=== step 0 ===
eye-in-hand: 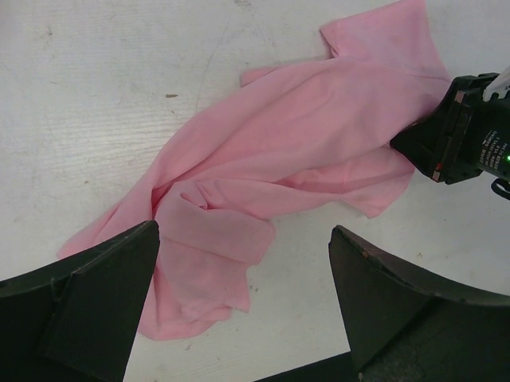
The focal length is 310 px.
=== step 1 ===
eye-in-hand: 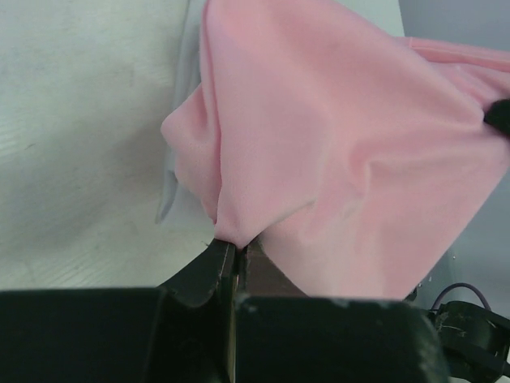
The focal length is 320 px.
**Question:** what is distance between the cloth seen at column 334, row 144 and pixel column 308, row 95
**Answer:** 28 millimeters

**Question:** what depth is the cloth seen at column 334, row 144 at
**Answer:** 161 millimeters

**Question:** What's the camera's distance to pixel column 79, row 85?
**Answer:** 204 millimeters

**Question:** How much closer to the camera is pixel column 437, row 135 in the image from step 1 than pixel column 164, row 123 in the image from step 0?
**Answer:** 134 millimeters

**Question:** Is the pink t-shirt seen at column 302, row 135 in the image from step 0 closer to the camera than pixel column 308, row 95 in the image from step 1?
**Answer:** no

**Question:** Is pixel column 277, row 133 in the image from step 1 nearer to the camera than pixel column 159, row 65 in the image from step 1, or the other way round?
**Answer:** pixel column 277, row 133 in the image from step 1

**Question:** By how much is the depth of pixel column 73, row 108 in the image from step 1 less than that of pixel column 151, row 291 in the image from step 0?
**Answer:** 133 millimeters

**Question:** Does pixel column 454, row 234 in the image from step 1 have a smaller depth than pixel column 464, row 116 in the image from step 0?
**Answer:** yes

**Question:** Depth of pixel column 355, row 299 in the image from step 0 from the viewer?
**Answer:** 110 millimeters

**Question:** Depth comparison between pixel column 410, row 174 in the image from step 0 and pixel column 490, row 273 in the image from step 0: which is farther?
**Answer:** pixel column 490, row 273 in the image from step 0

